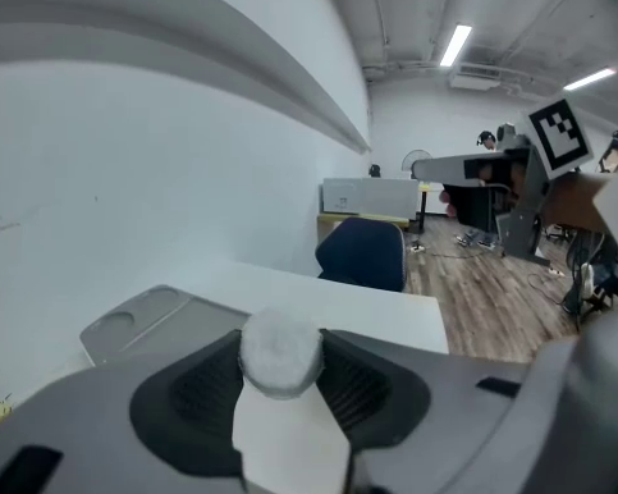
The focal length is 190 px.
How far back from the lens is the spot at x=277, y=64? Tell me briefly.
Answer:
The depth is 56.1 cm.
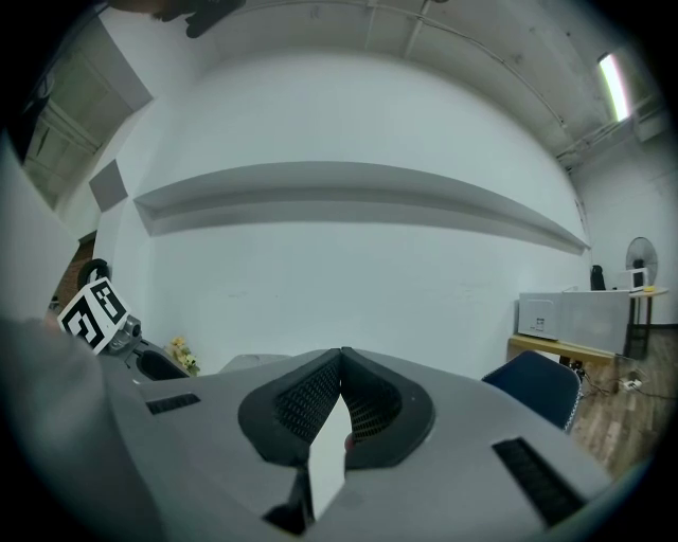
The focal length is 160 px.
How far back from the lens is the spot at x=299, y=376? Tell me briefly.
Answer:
The depth is 6.7 cm.
